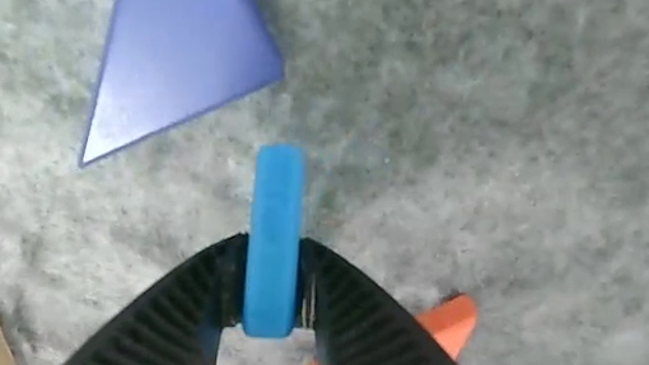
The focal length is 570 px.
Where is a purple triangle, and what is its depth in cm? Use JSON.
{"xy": [190, 48], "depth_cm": 11.1}
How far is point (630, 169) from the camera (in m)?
0.130
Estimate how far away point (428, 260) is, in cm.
14.2
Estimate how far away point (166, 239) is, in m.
0.140
